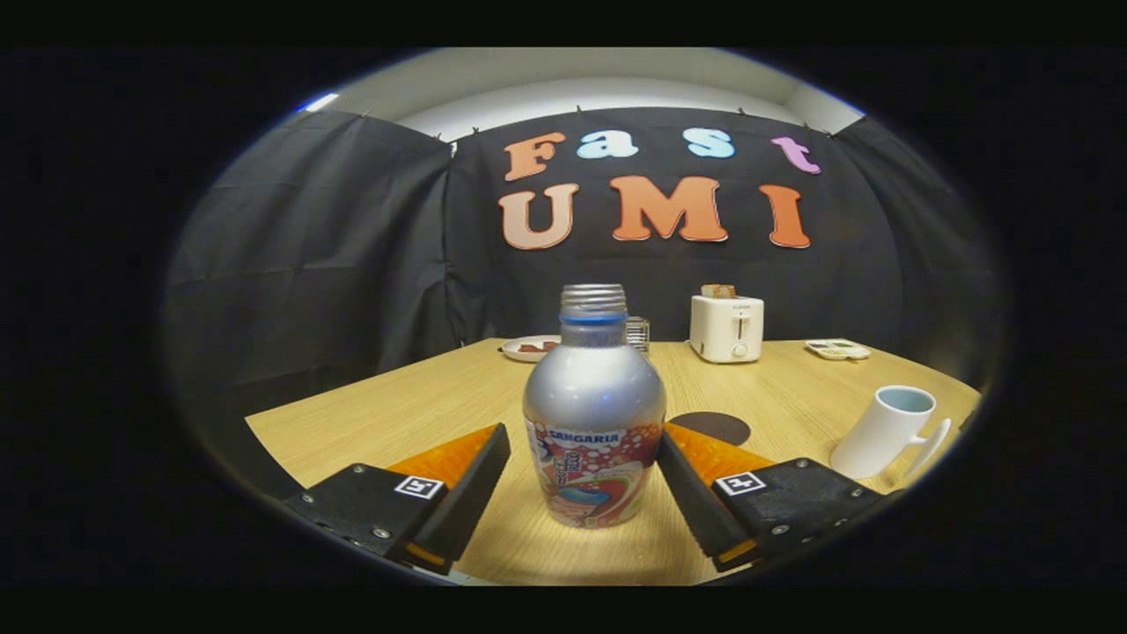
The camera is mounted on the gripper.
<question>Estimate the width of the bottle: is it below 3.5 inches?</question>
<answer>yep</answer>
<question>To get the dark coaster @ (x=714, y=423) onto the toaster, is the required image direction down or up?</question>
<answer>up</answer>
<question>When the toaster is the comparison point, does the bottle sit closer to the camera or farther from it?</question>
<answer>closer</answer>
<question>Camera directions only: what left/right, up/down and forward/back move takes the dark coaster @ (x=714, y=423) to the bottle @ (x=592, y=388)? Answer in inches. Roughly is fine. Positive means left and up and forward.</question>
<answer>(6, 3, -6)</answer>
